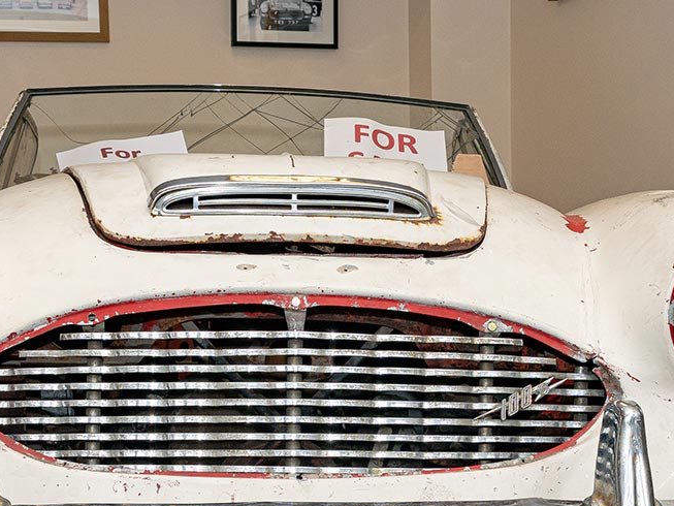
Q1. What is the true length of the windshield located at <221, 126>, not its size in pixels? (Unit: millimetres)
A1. about 987 mm

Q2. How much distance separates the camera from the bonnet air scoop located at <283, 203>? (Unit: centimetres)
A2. about 206.2 cm

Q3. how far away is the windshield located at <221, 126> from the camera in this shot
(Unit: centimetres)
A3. about 313.7 cm

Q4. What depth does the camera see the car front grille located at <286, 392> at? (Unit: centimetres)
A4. about 194.8 cm

